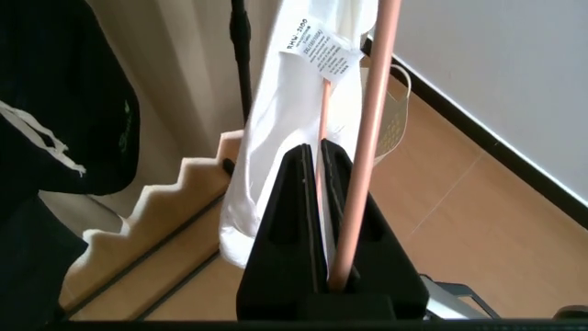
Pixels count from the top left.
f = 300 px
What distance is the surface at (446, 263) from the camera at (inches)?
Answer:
43.7 in
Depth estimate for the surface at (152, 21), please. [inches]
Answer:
26.4 in
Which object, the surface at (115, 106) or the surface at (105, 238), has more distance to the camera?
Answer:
The surface at (105, 238)
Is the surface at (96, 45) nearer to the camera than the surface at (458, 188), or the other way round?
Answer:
The surface at (96, 45)
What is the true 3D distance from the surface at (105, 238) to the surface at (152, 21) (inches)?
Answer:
32.4 in
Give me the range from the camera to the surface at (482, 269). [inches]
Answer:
43.2 in
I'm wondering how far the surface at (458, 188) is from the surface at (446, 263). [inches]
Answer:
13.0 in
